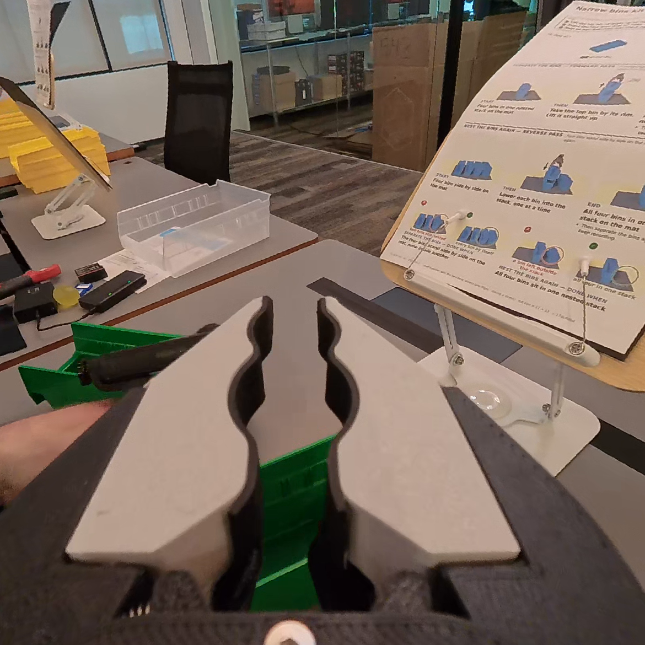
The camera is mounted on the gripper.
Is the green bin @ (x=290, y=490) set back farther from the camera than point (x=120, y=230)?
Nope
Is the camera more than 300 cm away from point (x=44, y=172)?
Nope
Tell me how far into the scene point (x=360, y=462) sits, measured from the camera. Give it in centimetres. Number only.
7.7
